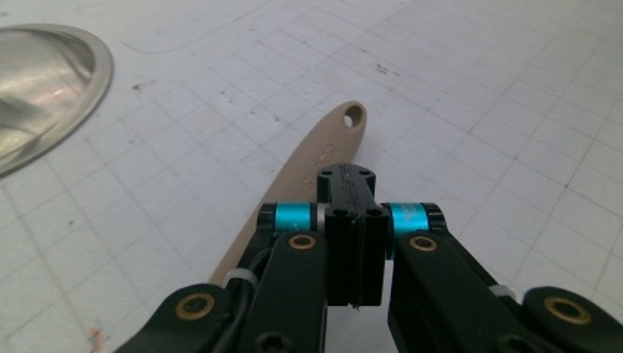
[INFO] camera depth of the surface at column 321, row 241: 7 centimetres.
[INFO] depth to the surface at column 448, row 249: 6 centimetres.
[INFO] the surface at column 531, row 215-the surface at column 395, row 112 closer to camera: The surface at column 531, row 215.
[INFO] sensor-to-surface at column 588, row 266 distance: 12 centimetres.
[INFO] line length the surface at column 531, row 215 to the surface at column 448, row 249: 10 centimetres.
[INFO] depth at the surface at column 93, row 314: 11 centimetres.
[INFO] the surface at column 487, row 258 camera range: 12 centimetres.
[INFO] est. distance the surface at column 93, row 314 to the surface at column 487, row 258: 15 centimetres.
